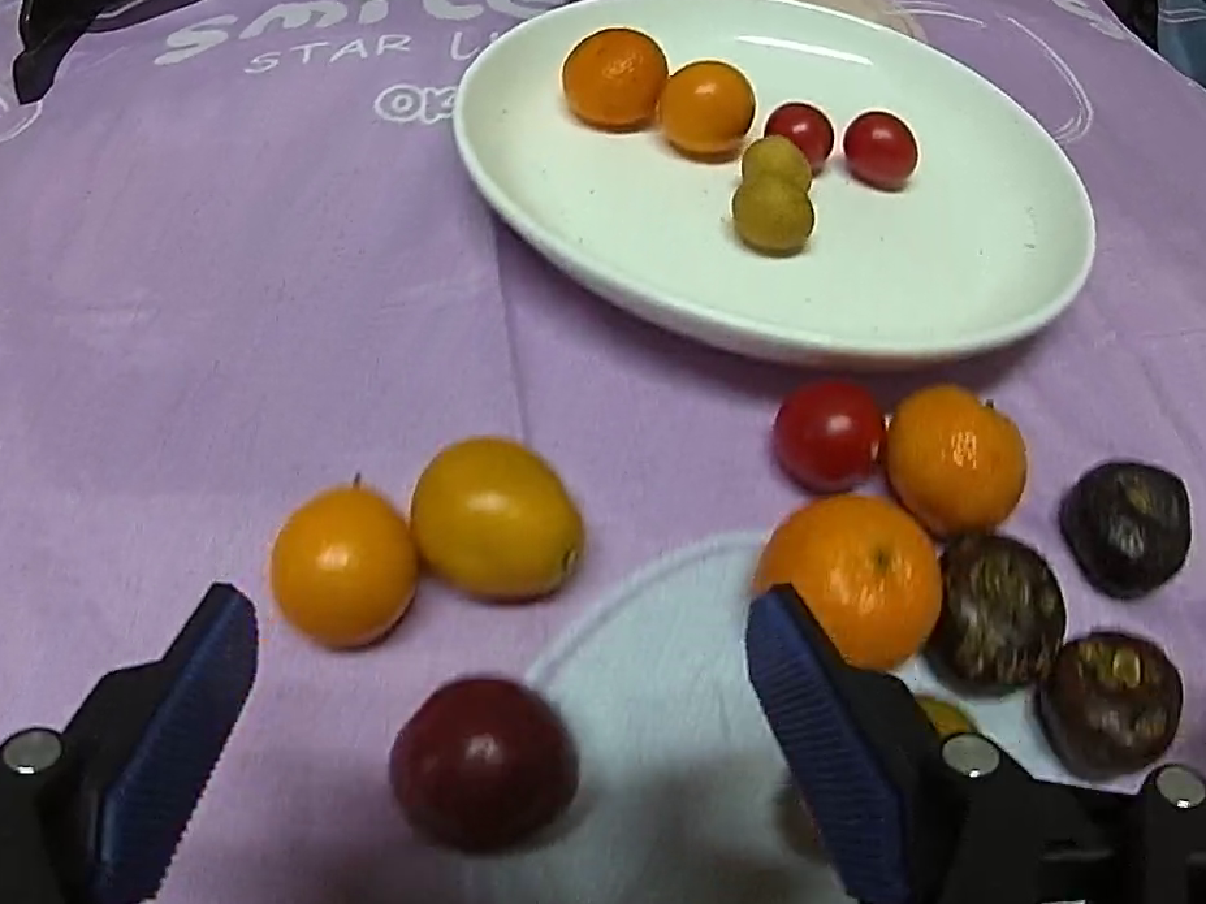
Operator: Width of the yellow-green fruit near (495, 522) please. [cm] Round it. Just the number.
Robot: 4
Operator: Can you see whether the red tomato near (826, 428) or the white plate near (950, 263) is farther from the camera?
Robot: white plate
